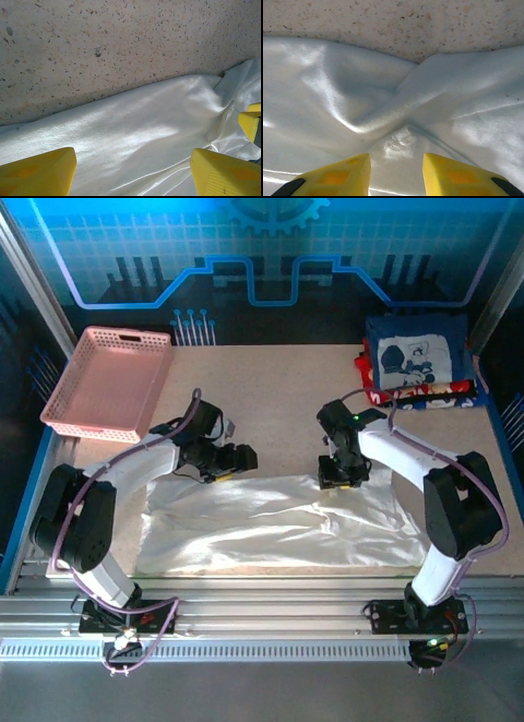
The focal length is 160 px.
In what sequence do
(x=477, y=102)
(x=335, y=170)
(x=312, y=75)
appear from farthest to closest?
1. (x=312, y=75)
2. (x=477, y=102)
3. (x=335, y=170)

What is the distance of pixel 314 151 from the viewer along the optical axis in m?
0.16

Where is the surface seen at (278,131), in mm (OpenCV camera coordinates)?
(-112, 33, 156)

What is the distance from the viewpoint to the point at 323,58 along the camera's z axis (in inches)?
4.81

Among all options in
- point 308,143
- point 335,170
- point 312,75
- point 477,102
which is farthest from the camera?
point 308,143

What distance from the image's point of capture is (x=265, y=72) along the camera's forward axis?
133 millimetres

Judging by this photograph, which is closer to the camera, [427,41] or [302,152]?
[427,41]

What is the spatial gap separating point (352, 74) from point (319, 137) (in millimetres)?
73

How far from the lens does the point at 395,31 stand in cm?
11.1

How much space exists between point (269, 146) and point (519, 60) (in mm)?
227

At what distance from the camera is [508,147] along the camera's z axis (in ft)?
0.37

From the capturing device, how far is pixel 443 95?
4.20 inches

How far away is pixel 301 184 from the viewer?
6.1cm

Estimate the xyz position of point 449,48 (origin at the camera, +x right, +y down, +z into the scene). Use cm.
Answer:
(3.9, -3.4, 11.2)

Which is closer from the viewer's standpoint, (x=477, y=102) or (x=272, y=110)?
(x=477, y=102)

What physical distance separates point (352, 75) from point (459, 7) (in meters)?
0.09

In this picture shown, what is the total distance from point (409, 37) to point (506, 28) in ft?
0.20

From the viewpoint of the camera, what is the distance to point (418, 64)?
0.388 ft

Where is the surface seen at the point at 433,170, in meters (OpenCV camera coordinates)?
(0.017, 0.032, 0.070)

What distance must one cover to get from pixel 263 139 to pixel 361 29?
0.487ft

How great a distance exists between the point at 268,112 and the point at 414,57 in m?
0.14

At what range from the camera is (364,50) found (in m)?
0.12

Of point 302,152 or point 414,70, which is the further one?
point 302,152
